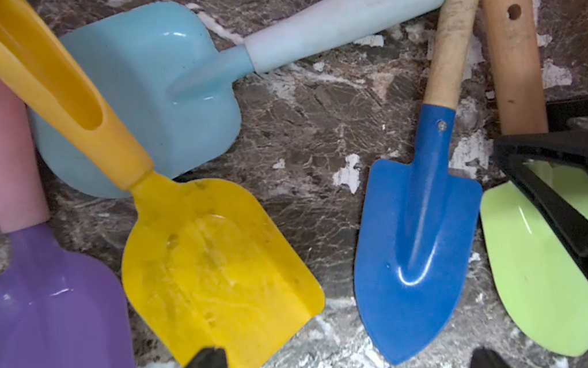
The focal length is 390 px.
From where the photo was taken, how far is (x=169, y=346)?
18.5 centimetres

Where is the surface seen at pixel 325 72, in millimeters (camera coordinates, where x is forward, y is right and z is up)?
(202, 17, 56)

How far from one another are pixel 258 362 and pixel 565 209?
16.0 centimetres

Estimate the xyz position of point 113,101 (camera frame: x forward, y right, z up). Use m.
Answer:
(0.188, -0.081, 0.036)

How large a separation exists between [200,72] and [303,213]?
8.1 centimetres

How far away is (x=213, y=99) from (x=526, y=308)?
0.635 ft

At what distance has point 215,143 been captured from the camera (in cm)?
18.9

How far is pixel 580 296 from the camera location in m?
0.201

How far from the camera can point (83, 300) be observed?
0.186 metres

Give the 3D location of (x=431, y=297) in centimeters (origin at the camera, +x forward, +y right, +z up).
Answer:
(19.9, 7.2, -5.5)

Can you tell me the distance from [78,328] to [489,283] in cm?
19.8

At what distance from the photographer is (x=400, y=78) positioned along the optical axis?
0.204m

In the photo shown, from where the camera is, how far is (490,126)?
0.205 metres

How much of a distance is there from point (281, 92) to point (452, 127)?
0.091m

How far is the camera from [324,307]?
0.628 feet

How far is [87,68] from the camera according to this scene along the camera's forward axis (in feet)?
0.609

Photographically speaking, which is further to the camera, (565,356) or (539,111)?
(565,356)

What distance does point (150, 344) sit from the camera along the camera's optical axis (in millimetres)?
199

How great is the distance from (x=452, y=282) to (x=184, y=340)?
133mm
